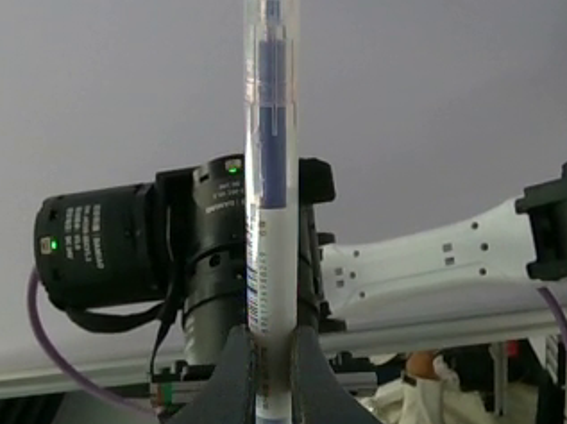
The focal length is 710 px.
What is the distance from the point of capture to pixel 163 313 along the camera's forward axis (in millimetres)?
307

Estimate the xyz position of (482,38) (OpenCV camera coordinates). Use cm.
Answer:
(20.4, -17.8, 72.6)

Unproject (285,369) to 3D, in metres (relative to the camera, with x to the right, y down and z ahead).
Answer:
(0.000, 0.025, 0.110)

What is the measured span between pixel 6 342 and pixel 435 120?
0.584 metres

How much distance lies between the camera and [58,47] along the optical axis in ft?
2.402

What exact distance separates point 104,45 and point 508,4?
41.4 cm

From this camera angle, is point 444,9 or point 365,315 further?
point 365,315

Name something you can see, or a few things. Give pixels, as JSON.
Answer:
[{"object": "clear pen", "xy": [267, 115]}]

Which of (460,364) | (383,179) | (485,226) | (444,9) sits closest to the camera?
(485,226)

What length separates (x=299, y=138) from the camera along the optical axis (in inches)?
30.26

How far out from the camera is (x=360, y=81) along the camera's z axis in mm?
744

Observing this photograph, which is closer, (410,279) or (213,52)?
(410,279)

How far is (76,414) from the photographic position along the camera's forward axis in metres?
3.539

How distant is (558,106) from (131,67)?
0.456 meters

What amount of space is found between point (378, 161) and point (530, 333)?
0.278 m

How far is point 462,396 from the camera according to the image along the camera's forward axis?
159.9cm

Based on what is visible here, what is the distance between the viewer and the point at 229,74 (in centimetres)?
74.2

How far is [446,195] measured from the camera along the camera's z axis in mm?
795
